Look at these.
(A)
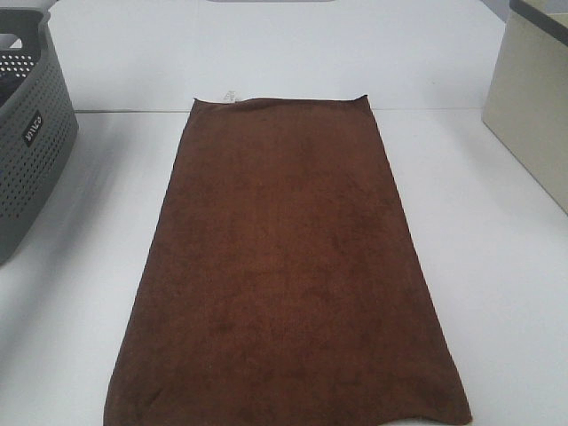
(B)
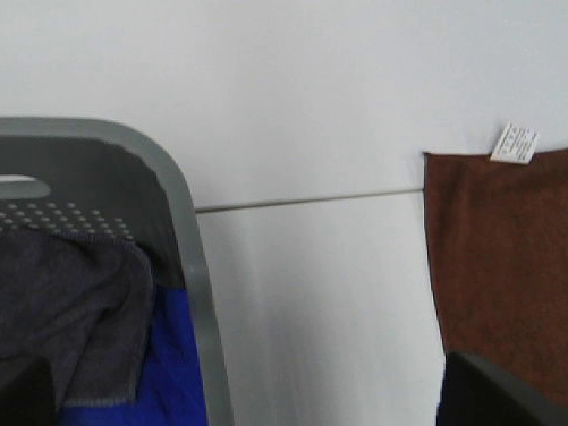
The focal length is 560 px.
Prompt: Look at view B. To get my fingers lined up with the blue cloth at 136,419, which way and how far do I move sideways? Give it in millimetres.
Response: Should be 62 millimeters left.

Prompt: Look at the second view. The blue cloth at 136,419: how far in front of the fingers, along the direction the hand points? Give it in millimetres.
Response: Something like 168 millimeters.

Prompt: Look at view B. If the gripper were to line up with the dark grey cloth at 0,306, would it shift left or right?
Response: Left, as far as I can tell.

